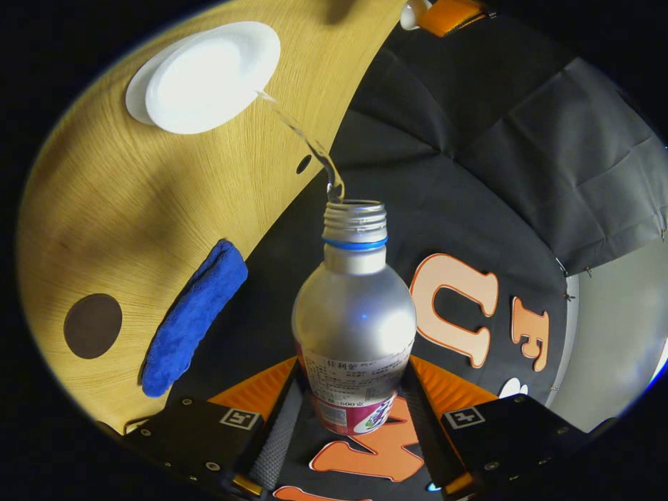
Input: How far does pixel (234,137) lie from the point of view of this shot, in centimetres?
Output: 23.1
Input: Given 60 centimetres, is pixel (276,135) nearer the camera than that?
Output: yes
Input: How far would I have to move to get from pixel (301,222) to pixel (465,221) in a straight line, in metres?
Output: 0.468
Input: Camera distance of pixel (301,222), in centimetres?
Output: 51.7
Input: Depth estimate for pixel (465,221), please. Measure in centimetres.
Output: 59.4
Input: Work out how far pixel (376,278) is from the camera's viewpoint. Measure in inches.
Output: 3.7
